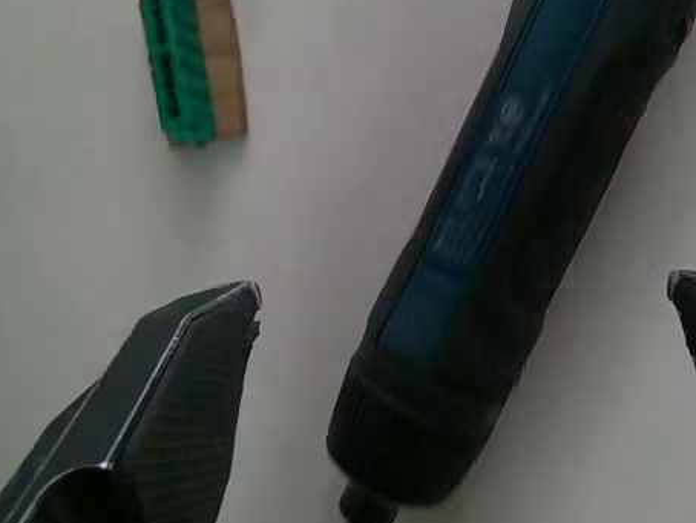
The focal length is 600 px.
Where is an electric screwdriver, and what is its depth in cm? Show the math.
Location: (541, 187)
Edge pixels: (446, 163), (586, 229)
Size in pixels = √((586 − 446)² + (229 − 163)²) = 155 px
Physical size ≈ 3.6 cm
Distance = focal length × physical size ÷ size in pixels = 600 × 3.6 ÷ 155 = 13.9 cm
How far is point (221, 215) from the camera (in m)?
0.185
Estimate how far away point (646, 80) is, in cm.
13.1
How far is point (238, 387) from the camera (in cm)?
9.2
